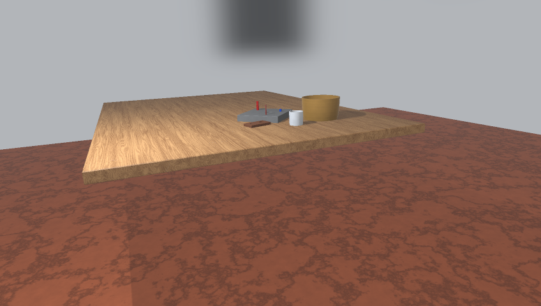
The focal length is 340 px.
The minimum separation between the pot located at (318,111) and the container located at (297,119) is 50 millimeters.
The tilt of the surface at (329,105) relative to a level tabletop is 87 degrees.
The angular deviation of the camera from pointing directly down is 74 degrees.
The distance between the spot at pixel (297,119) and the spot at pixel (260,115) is 148 millimeters.
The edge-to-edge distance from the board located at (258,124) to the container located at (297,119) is 62 millimeters.
